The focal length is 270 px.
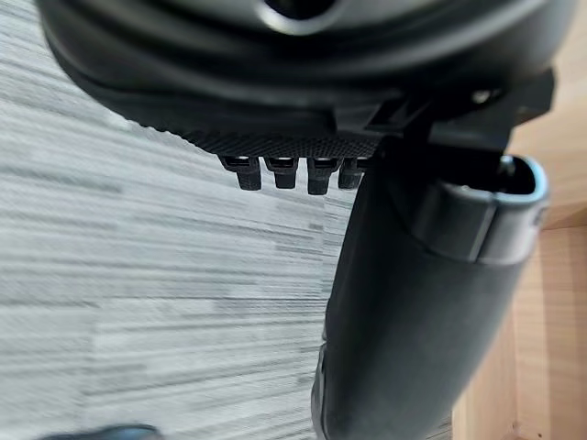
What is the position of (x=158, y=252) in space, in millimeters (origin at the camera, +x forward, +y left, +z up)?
(533, 288, -37)

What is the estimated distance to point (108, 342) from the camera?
1.562ft

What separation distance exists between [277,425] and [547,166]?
2.936ft

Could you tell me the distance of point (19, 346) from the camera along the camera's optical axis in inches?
16.26

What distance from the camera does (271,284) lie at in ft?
2.179

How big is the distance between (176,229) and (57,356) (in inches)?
10.88

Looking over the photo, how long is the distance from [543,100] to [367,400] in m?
0.068

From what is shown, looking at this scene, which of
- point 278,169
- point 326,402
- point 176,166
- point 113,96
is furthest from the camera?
point 176,166

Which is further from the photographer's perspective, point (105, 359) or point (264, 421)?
point (264, 421)

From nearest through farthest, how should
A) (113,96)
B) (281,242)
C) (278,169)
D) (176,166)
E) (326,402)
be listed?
(113,96), (326,402), (278,169), (176,166), (281,242)

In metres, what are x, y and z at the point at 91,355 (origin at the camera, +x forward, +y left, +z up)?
(0.461, 0.365, -0.207)

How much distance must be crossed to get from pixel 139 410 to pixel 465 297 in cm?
63.1

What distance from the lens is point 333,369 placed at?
0.070 m

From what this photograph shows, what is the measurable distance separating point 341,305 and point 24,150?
622 mm

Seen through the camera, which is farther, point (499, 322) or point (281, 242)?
point (281, 242)

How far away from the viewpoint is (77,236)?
0.469 meters

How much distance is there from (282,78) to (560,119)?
0.724 meters

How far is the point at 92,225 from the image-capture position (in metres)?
0.482

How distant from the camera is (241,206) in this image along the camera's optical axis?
64.0 cm

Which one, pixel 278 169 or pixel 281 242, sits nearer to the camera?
pixel 278 169

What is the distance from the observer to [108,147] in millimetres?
506

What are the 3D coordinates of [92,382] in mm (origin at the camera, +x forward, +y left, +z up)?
(457, 361, -252)

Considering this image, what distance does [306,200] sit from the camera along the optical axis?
744 mm
